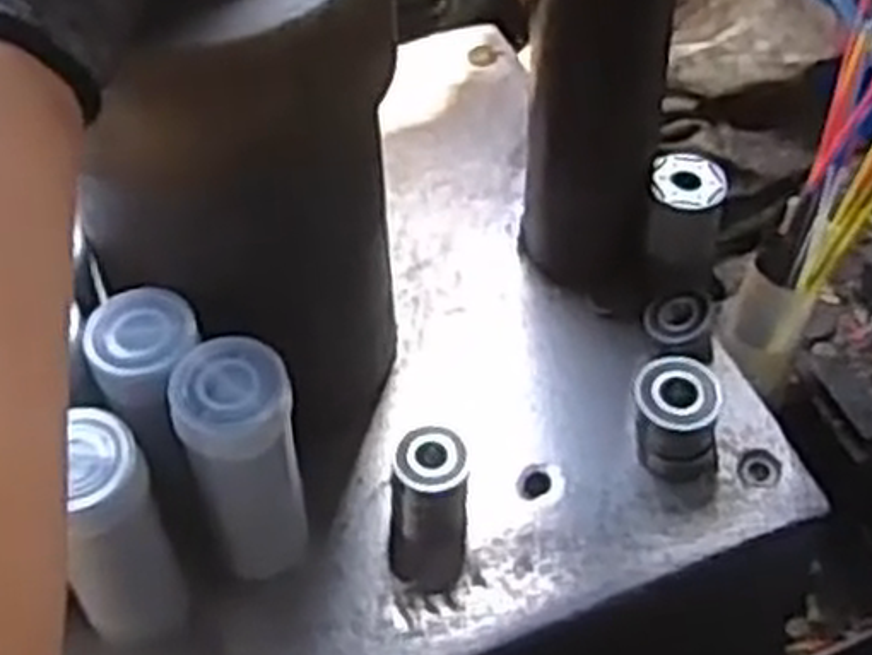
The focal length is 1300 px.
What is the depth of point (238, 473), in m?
0.510
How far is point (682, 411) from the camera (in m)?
0.576
